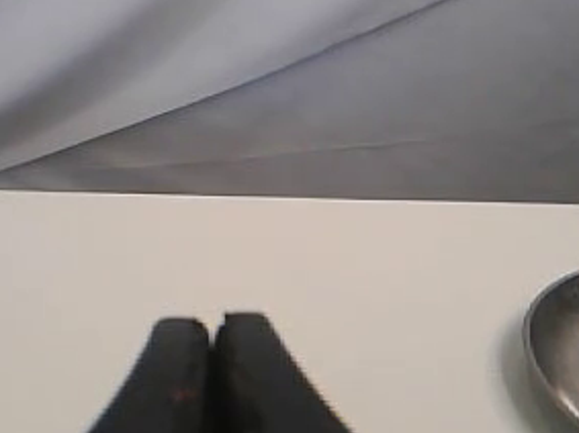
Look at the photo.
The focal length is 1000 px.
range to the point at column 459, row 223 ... 65.2 cm
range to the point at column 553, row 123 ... 115.6 cm
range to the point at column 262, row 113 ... 110.1 cm
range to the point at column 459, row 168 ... 117.3 cm
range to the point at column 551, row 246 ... 63.0 cm
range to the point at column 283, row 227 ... 63.6 cm
